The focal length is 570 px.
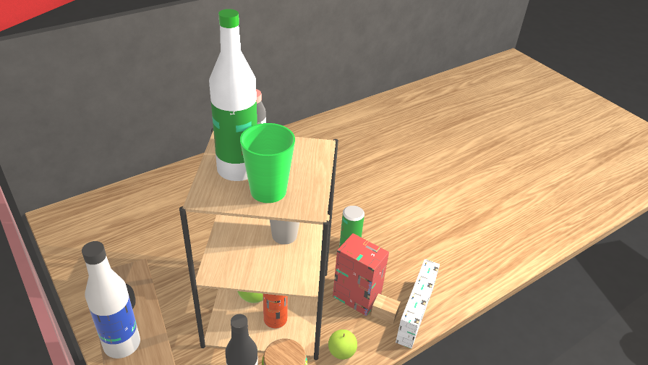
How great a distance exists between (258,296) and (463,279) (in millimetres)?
511

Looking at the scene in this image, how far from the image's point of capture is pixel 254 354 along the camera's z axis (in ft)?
3.503

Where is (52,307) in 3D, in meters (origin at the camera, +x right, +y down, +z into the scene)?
(-1.002, 0.460, 2.118)

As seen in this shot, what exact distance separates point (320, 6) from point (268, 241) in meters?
0.806

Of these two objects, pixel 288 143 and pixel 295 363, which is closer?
pixel 288 143

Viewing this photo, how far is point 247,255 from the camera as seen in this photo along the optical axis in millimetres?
1169

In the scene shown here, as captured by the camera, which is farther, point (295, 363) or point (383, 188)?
point (383, 188)

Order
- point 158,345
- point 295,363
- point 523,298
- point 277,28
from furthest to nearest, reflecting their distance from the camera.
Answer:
1. point 523,298
2. point 277,28
3. point 295,363
4. point 158,345

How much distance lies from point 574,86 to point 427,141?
28.60 inches

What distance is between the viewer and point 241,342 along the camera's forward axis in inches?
40.83

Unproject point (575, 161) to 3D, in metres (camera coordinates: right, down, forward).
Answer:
(0.791, -0.065, 1.809)

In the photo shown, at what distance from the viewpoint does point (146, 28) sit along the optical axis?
4.643ft

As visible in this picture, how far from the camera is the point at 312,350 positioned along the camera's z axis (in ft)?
4.066

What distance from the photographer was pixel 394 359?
123.9cm

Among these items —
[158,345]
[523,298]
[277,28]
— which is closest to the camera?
[158,345]

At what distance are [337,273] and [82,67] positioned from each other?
0.780 metres

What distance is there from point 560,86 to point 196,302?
1.646m

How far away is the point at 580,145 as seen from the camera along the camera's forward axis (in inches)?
73.96

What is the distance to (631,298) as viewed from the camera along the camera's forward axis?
90.29 inches

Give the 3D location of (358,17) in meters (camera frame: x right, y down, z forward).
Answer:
(0.107, -0.514, 1.793)

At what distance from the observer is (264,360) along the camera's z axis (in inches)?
43.19

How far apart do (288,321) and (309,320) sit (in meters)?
0.047
